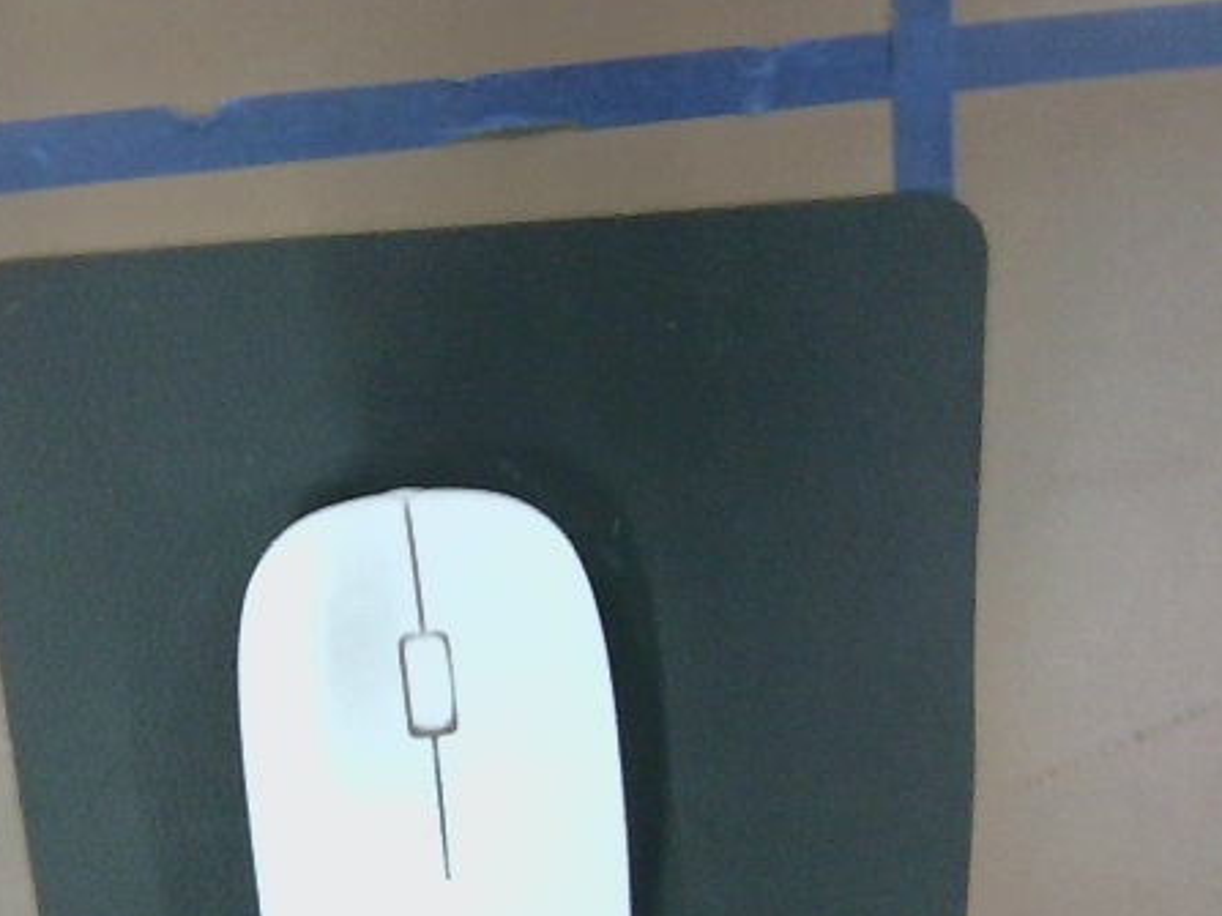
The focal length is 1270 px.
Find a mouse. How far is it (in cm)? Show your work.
Pixel: (433, 780)
Edge pixels: (249, 830), (622, 793)
Apparent size = √((622 − 249)² + (830 − 793)²) = 375 px
Physical size ≈ 5.8 cm
Depth = focal length × physical size / apparent size = 1270 × 5.8 / 375 = 19.6 cm
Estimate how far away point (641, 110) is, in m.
0.191
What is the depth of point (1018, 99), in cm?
19.6
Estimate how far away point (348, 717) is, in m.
0.189
